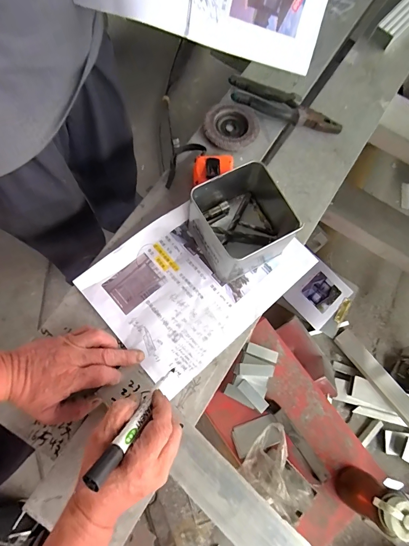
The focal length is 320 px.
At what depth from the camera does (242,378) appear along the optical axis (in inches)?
27.93

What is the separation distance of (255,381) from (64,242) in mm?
512

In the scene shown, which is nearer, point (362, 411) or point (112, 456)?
point (112, 456)

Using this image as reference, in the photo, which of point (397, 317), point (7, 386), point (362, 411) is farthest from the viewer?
point (397, 317)

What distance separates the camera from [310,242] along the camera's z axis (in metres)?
1.238

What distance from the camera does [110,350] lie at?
398 mm

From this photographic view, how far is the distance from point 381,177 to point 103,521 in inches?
59.17

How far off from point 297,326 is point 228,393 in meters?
0.445

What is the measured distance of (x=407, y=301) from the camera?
1224 millimetres

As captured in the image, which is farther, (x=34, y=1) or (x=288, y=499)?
(x=288, y=499)

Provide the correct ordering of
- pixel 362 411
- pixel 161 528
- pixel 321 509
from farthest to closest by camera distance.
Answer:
pixel 362 411, pixel 161 528, pixel 321 509

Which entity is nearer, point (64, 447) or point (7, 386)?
point (7, 386)

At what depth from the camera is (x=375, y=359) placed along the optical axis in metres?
1.123

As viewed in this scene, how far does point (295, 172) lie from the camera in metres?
0.535

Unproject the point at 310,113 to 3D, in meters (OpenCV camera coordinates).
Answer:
(0.181, -0.273, 0.547)

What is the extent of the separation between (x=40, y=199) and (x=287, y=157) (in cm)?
40.6

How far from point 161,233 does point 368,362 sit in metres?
0.983

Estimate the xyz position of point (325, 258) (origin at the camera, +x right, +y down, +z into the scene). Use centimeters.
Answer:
(47.6, -5.7, 125.2)

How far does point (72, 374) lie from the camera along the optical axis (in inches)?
14.47

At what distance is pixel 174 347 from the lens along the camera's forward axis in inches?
17.11

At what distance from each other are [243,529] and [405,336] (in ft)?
3.400

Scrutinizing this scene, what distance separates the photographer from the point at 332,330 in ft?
3.717

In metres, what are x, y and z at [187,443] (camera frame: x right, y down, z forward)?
(-0.021, 0.212, 0.397)
